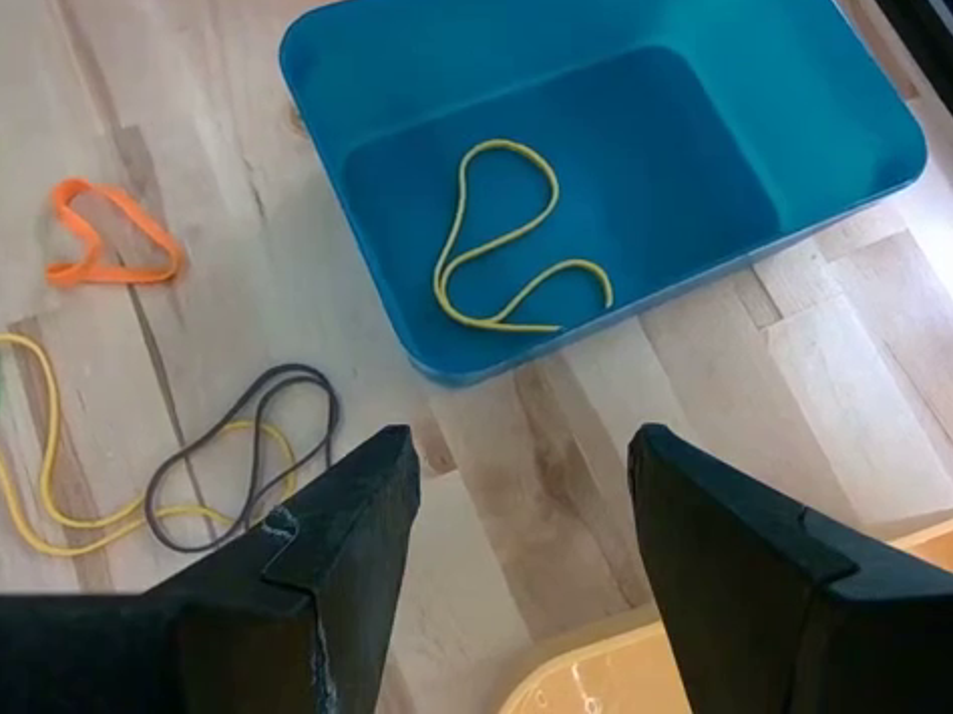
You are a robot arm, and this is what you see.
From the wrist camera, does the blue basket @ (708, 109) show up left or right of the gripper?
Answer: right
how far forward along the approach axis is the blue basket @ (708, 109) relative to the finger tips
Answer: 0.206 m
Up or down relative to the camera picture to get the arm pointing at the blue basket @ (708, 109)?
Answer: up
